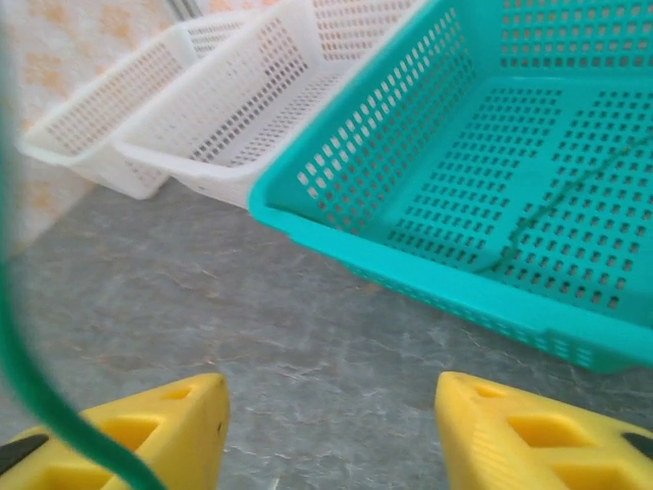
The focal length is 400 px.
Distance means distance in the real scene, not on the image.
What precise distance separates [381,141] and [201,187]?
0.210m

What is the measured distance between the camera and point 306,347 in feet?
0.993

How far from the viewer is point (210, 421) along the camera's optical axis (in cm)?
8.6

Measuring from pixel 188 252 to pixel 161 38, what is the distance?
1.562 ft

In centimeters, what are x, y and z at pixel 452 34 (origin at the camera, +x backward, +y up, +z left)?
(-38.7, 20.3, -11.9)

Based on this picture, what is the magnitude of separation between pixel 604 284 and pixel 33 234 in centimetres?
75.2

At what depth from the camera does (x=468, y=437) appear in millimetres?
78

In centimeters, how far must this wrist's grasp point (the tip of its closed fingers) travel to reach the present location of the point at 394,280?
10.0

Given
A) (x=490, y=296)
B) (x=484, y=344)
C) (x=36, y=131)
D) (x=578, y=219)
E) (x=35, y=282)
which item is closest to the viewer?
(x=490, y=296)

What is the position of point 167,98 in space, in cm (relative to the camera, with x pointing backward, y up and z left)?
(-47.0, 17.0, 19.3)

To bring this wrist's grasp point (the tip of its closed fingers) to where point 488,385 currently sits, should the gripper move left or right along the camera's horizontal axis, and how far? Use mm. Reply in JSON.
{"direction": "right", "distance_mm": 32}

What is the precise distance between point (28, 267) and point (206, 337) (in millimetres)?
367

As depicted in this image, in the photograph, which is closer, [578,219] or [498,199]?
[578,219]

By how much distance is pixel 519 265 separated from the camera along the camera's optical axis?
27.8 centimetres

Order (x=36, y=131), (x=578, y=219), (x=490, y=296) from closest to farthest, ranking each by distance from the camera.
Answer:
(x=490, y=296) → (x=578, y=219) → (x=36, y=131)

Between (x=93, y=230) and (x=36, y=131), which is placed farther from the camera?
(x=36, y=131)

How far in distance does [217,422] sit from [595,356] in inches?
7.22

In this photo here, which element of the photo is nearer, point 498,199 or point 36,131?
point 498,199

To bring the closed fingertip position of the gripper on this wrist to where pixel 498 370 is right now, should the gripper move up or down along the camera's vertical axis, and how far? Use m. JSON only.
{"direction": "down", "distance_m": 0.043}

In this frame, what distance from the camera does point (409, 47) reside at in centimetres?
35.0

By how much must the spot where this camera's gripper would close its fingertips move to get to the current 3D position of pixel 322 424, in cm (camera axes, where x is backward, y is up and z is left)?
(-16.7, -8.4, 0.5)

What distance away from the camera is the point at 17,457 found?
5.9cm

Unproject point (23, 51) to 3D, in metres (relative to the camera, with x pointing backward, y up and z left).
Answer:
(-0.573, 0.275, 0.444)

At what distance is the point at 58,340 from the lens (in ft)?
1.363

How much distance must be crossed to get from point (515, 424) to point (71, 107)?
0.746 meters

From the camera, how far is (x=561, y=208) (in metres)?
0.296

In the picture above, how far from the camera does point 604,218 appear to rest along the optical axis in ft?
0.912
